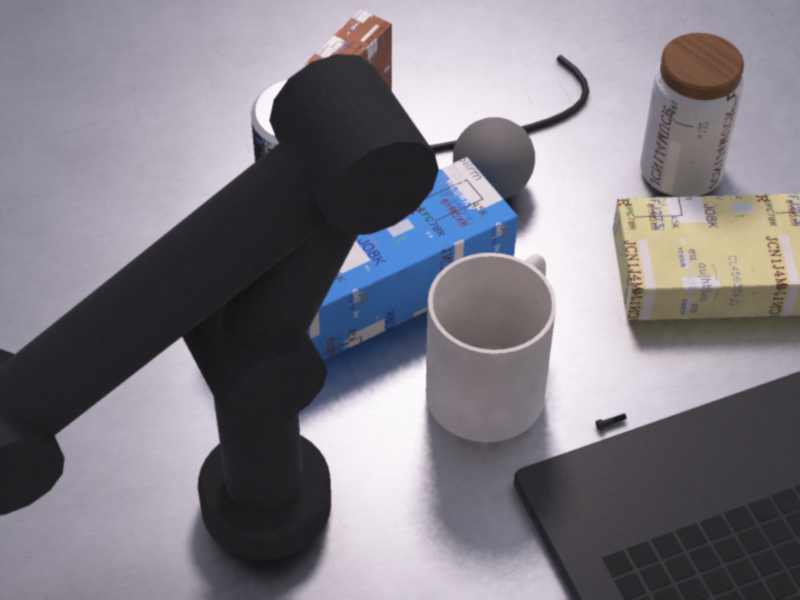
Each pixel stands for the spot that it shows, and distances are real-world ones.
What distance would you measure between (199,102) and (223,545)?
44.0cm

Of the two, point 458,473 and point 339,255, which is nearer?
point 339,255

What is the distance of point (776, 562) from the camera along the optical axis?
1.173 m

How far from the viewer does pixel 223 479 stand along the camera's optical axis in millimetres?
1185

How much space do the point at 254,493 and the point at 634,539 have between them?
0.264 m

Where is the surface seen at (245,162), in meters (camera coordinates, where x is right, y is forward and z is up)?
(-0.128, 1.418, 0.114)

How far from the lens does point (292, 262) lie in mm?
992

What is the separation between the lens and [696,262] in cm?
130.5

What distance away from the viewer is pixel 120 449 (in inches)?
48.88

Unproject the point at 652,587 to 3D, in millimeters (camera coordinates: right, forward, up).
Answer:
(171, 1160, -194)

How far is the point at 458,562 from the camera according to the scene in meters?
1.186

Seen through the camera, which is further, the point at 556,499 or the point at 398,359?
the point at 398,359

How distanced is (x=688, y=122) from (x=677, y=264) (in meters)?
0.113

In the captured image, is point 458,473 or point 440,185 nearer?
point 458,473

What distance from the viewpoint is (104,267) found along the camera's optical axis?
1347mm

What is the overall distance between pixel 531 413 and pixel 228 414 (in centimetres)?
28.4

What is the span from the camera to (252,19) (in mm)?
1526
